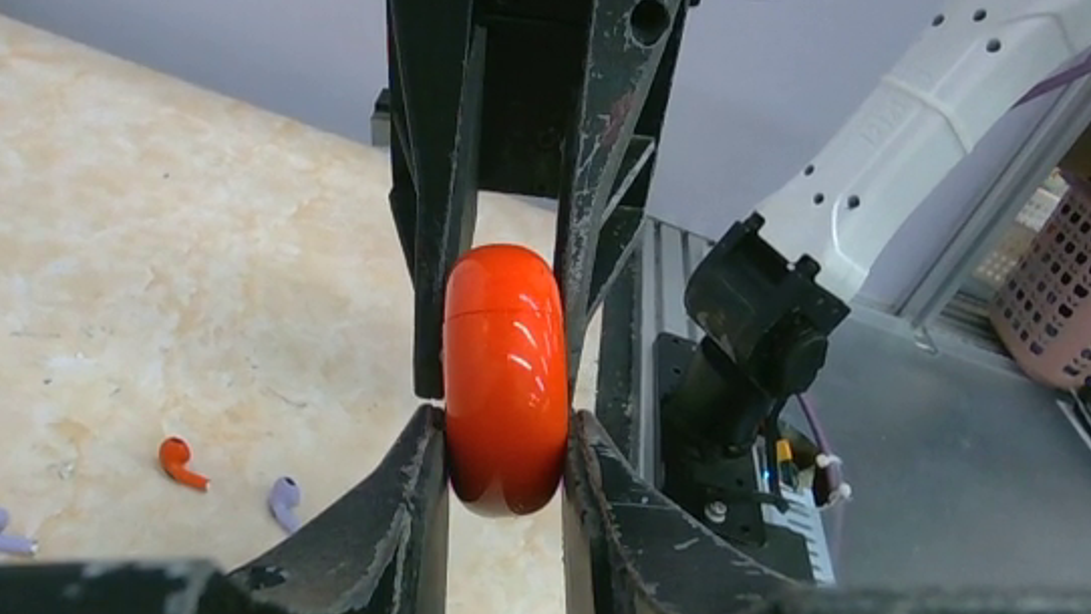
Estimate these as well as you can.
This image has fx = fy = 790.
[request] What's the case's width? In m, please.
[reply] Edge to edge, the case spans 0.020 metres.
